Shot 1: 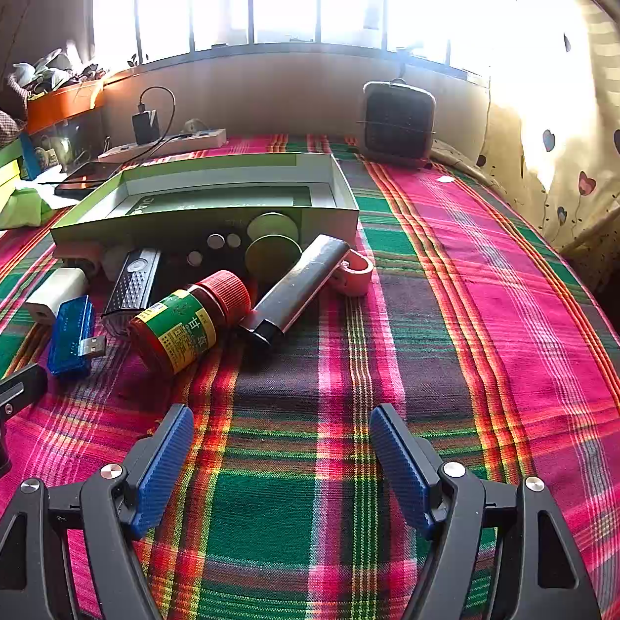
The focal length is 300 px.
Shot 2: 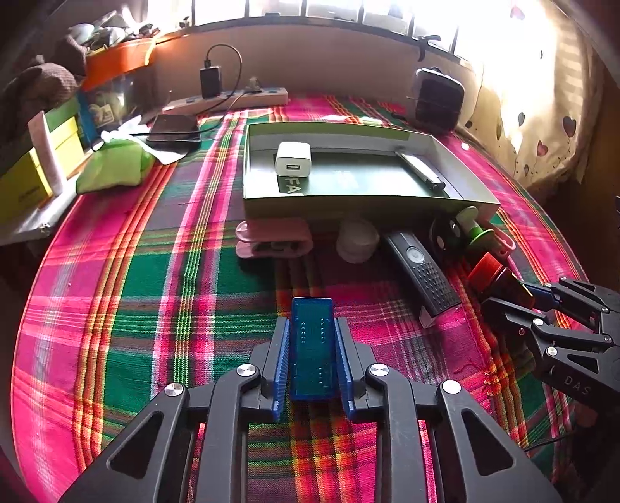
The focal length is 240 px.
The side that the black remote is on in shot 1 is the left.
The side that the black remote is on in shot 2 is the right.
